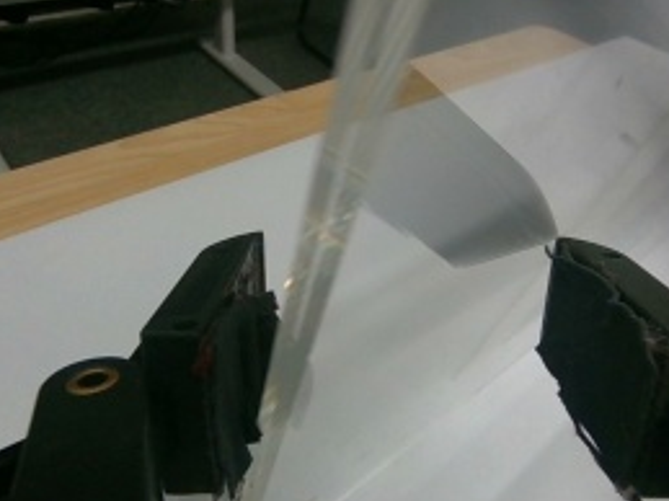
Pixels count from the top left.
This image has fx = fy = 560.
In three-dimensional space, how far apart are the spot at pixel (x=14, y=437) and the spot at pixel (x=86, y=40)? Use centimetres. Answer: 192.6 cm
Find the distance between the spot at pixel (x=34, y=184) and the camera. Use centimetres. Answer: 32.2 cm
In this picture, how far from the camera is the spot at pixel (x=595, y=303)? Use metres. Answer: 0.085 m
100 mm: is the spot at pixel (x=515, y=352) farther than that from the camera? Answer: yes
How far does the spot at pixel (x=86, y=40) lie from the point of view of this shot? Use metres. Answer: 1.836 m
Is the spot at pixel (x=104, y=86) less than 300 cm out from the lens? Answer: yes
